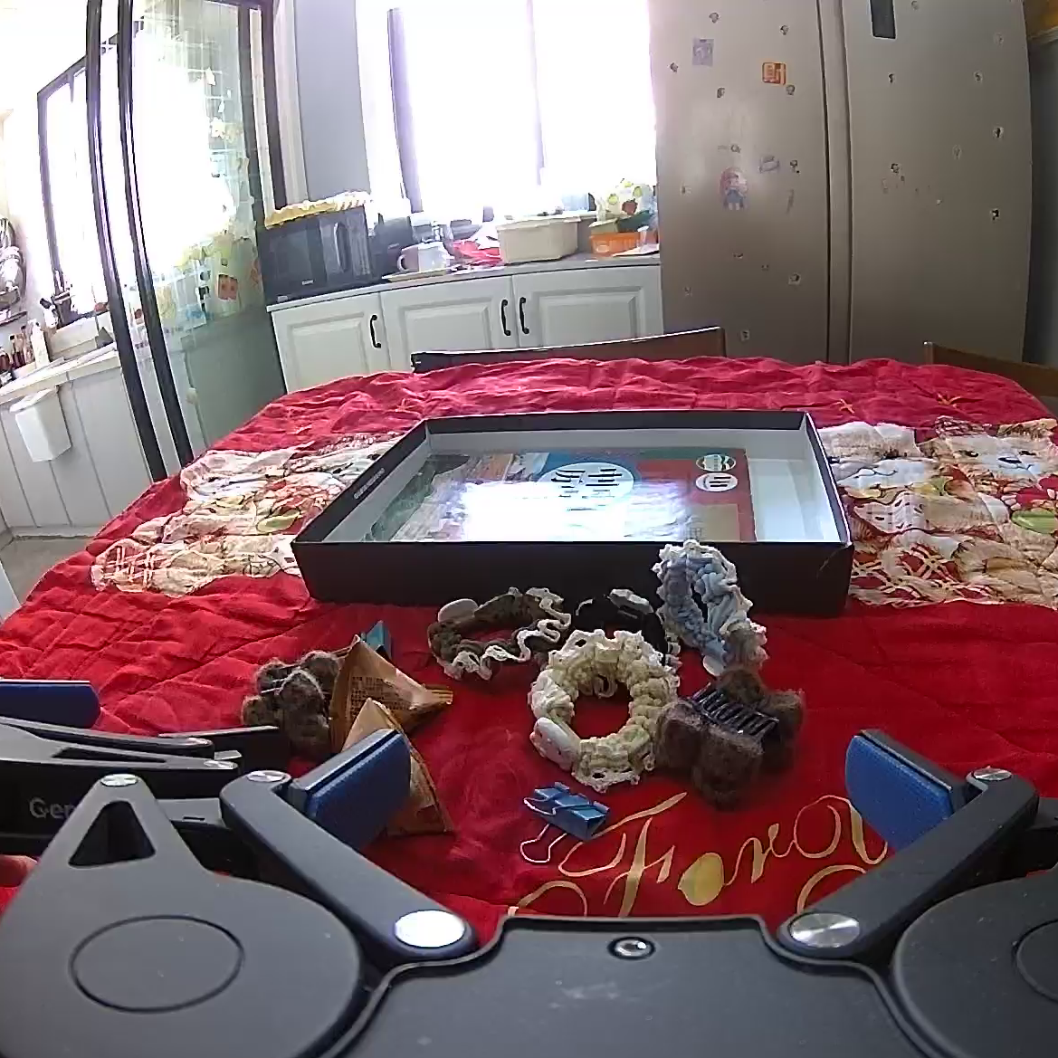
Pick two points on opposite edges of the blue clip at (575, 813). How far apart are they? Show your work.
Actual span ≈ 2.9 cm
Opposite edges: (532, 792), (603, 828)
Span in pixels = √((603 - 532)² + (828 - 792)²) = 80 px
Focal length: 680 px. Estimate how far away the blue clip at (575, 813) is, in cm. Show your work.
Distance from the camera = focal length × actual span / span in pixels = 680 × 2.9 / 80 = 24.6 cm
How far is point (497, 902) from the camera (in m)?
0.208
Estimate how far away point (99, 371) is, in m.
1.900
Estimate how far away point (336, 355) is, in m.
1.999
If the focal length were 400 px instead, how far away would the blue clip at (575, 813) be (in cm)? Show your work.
Distance from the camera = focal length × actual span / span in pixels = 400 × 2.9 / 80 = 14.5 cm
